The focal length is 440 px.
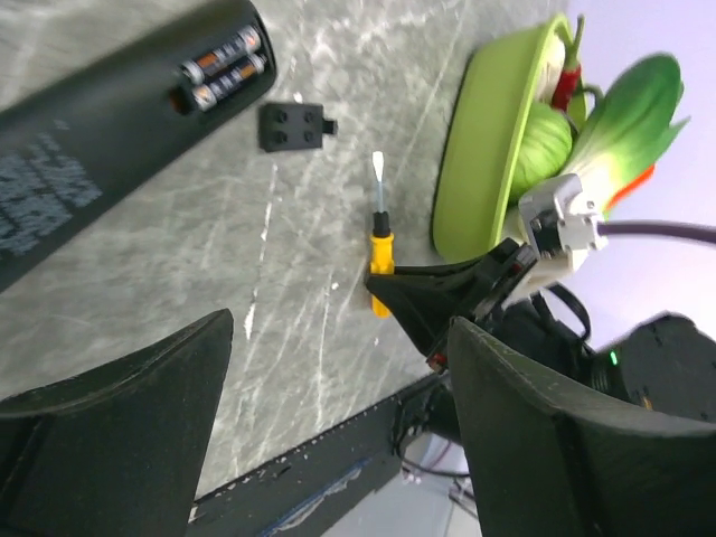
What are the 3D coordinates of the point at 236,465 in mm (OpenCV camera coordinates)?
(-82, 134, 299)

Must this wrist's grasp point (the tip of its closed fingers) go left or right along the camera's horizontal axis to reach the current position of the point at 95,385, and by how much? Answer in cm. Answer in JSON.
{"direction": "left", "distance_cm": 4.4}

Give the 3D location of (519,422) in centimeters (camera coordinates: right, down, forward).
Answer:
(3.1, 2.9, 8.4)

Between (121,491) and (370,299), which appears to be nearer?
(121,491)

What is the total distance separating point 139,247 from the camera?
20.2cm

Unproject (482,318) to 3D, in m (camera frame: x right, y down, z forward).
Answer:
(0.078, 0.029, 0.271)

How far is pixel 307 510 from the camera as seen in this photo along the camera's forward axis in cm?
38.4

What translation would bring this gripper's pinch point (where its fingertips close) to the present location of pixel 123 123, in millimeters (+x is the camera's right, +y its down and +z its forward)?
(-83, -74, 16)

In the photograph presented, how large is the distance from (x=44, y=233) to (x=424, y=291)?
9.09 inches

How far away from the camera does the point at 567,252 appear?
0.787 feet

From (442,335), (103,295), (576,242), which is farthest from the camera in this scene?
(442,335)

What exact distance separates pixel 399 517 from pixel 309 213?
516mm

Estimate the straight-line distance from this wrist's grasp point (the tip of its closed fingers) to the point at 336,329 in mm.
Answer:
215

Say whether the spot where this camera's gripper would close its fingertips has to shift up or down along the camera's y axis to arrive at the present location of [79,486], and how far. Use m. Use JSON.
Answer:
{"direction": "down", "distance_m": 0.016}

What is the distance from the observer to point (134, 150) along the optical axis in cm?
17.1

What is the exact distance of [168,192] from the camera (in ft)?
0.680

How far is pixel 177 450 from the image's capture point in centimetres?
10.5

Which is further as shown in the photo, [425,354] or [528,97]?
[528,97]

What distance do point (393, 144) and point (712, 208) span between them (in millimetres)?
569

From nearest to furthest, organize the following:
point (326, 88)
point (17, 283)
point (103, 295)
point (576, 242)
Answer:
1. point (17, 283)
2. point (103, 295)
3. point (576, 242)
4. point (326, 88)

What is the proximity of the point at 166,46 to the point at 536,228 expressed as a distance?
201 mm

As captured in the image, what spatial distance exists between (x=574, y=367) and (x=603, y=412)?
222 mm

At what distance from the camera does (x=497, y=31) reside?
49.0cm

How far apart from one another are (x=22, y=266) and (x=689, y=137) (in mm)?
824

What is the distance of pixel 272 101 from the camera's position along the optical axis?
0.809 ft

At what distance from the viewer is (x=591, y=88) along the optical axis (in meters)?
0.530

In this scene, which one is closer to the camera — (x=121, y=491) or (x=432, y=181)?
(x=121, y=491)
